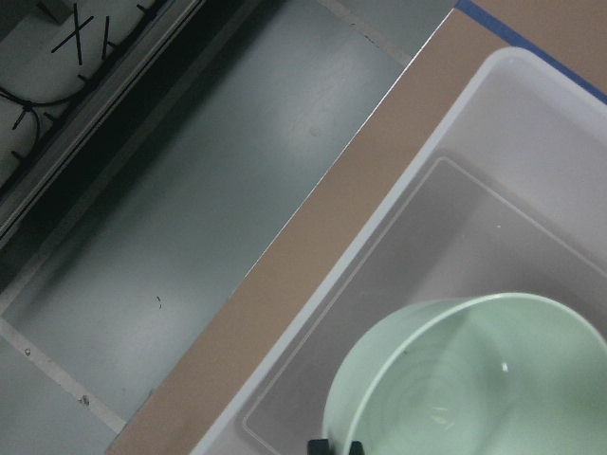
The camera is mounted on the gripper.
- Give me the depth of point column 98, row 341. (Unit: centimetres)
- Point column 98, row 341 sits about 111.4 cm away.
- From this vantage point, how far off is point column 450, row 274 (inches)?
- Maybe 10.9 in.
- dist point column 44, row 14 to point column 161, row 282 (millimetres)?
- They're about 709 mm apart.
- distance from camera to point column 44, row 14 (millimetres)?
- I'd say 1059 mm.
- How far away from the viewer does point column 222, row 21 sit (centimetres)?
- It's roughly 120.2 cm from the lens.
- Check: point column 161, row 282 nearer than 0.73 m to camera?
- no
